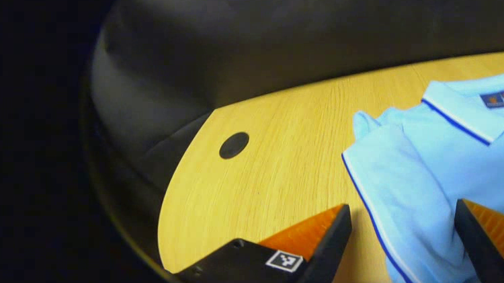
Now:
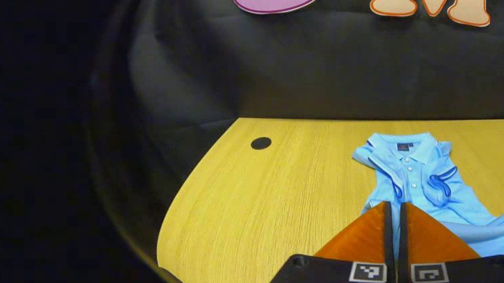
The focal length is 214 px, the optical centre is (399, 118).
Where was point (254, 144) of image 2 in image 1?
[224, 149]
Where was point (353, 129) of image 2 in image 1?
[395, 85]
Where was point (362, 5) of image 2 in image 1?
out of view
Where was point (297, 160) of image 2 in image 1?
[298, 173]
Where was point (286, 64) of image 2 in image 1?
[251, 3]
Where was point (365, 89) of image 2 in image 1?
[401, 12]
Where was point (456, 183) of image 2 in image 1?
out of view
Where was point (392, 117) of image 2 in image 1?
[453, 57]
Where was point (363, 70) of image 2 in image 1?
out of view
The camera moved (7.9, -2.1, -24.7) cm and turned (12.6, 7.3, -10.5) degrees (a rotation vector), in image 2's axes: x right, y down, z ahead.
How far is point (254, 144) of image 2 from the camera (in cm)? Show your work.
Same point in image 1: (224, 149)
Lens distortion: too large to triangulate
Depth by eye ≈ 42.6 cm
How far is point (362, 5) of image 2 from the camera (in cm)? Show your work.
Same point in image 1: out of view, so can't triangulate
Depth by eye ≈ 42.4 cm
